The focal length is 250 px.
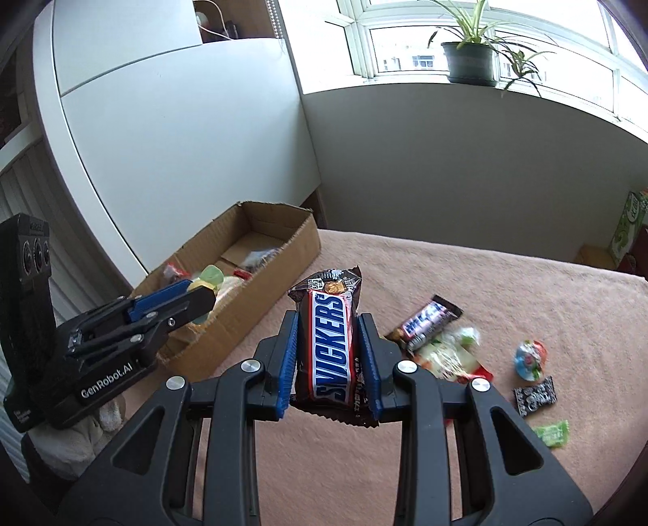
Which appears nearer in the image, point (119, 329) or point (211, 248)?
point (119, 329)

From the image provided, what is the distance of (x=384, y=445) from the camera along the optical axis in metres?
0.151

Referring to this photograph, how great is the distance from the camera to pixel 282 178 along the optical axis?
648 millimetres

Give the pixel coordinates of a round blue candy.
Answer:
[530,360]

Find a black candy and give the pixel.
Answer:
(534, 399)

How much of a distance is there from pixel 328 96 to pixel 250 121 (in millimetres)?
259

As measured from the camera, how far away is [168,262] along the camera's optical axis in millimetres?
311

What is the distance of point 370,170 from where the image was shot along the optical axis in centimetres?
72.2

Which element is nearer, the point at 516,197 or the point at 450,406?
the point at 450,406

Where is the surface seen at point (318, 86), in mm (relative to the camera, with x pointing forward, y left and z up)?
(698, 22, 566)

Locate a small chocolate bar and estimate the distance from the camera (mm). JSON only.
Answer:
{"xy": [425, 324], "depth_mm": 207}

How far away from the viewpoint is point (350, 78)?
1019 millimetres

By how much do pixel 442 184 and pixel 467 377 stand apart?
0.610 meters

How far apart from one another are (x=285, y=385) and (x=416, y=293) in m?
0.219

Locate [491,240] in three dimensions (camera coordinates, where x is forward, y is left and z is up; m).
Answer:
(0.677, -0.534, 0.047)

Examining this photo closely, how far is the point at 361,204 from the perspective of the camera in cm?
81.7

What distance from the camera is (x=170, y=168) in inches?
13.98

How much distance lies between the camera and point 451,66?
44.2 centimetres

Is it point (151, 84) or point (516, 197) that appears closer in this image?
point (151, 84)

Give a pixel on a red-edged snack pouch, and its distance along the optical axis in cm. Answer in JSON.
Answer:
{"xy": [449, 356], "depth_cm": 19.1}

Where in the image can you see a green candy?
[553,433]

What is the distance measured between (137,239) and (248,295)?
249 mm
